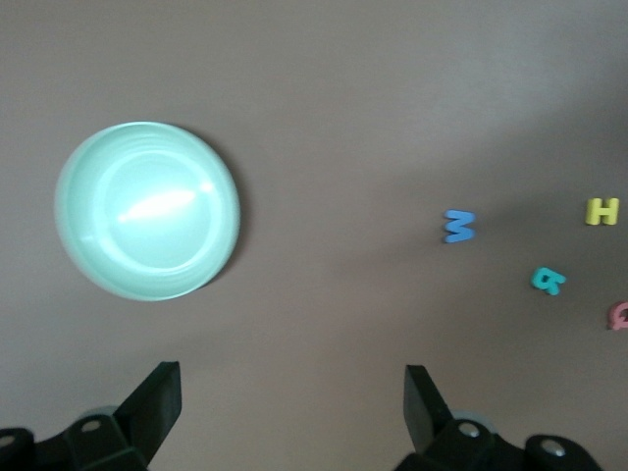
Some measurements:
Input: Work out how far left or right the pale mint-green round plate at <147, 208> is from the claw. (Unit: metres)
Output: left 0.187
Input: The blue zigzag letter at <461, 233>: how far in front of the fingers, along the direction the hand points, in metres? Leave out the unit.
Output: 0.291
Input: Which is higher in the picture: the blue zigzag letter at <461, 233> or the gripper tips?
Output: The blue zigzag letter at <461, 233>
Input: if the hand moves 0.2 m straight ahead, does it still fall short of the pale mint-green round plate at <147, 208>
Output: Yes
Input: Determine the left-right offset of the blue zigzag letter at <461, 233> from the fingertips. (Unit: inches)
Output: right 7.1
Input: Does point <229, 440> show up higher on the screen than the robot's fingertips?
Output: No
